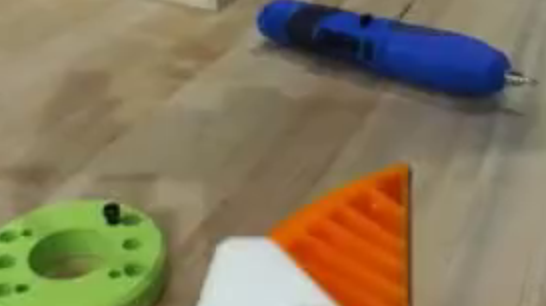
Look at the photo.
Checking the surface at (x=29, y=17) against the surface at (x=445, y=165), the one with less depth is the surface at (x=445, y=165).
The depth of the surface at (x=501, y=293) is three hundred seventy-nine millimetres.
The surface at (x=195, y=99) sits five hundred forty-three millimetres from the camera.
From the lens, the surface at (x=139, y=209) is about four hundred forty millimetres away.
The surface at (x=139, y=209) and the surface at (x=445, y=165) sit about one hundred ninety-four millimetres from each other.
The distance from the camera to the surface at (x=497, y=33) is six hundred forty-six millimetres.
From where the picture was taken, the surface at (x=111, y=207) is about three hundred ninety-nine millimetres away.
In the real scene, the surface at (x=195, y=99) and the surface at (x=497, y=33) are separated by two hundred eighty-nine millimetres, point to point.
